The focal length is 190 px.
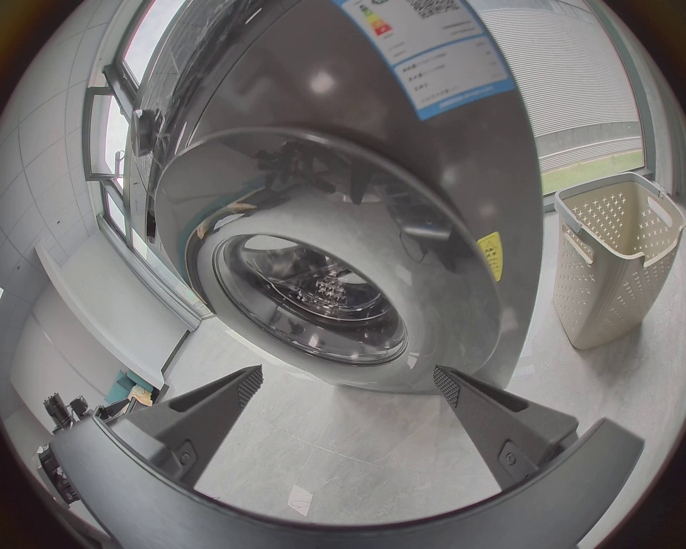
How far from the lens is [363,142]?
95 millimetres

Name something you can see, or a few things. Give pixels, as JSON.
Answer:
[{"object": "basket", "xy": [614, 251]}, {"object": "door", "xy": [442, 286]}]

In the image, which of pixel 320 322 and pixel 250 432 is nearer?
pixel 320 322

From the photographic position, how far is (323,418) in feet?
1.903

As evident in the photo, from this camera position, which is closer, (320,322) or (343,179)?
(343,179)

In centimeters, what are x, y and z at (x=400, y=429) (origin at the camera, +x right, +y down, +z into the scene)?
(16.5, 44.6, 42.7)

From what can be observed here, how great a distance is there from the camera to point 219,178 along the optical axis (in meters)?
0.138

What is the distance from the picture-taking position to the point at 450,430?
352mm

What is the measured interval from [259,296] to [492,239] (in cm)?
37.3

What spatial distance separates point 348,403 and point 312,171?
0.706 m

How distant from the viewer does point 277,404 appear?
2.447ft

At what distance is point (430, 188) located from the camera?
0.337ft

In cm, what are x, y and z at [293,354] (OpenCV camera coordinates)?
(-10.8, 17.2, 37.8)

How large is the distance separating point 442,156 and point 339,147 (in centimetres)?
6.1

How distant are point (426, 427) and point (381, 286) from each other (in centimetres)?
50.6

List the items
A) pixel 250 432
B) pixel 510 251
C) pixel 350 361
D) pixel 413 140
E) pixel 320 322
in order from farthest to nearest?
pixel 250 432 > pixel 320 322 > pixel 350 361 > pixel 510 251 > pixel 413 140

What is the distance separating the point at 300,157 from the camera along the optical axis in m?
0.112

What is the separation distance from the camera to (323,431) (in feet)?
1.768
